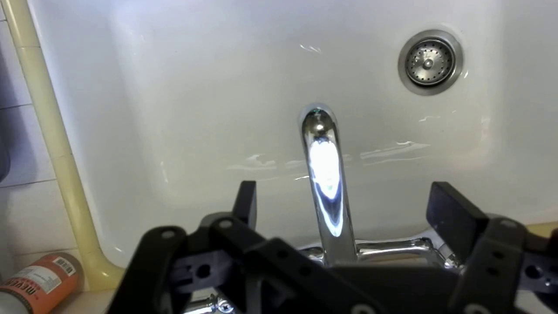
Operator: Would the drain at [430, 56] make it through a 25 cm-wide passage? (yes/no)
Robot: yes
